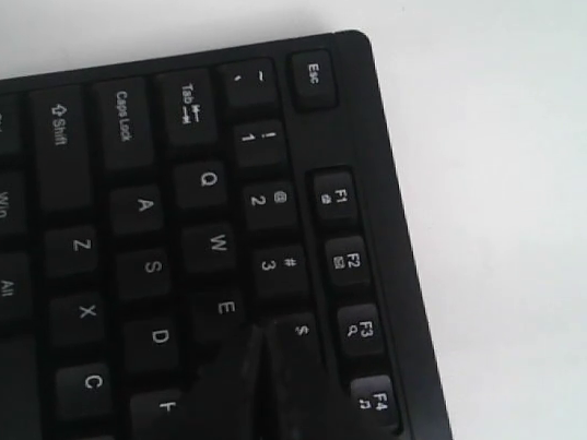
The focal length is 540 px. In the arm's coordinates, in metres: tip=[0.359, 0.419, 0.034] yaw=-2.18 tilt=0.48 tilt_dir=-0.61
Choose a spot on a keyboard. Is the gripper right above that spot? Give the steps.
Keyboard: pixel (121, 213)
Where the gripper would land: (259, 376)
Offset right in the picture ≈ -0.040 m
Offset up in the picture ≈ 0.044 m
Picture right, in the arm's axes = (cos(yaw), sin(yaw)) = (cos(-2.18), sin(-2.18)) = (-0.572, -0.820)
Picture up, in the arm's axes = (-sin(yaw), cos(yaw)) = (0.820, -0.572)
Move = offset right * picture right + offset up * picture up = -0.040 * (-0.572, -0.820) + 0.044 * (0.820, -0.572) = (0.059, 0.008) m
Goal = tip + move = (0.359, 0.419) + (0.059, 0.008) = (0.418, 0.427) m
Length of the move = sqrt(0.059^2 + 0.008^2) = 0.060 m
Lined up (within 0.02 m)? 0.060 >= 0.02, so no
